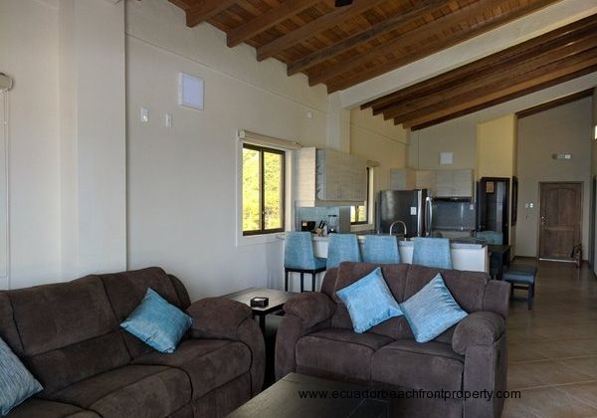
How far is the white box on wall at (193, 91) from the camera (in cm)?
408.8
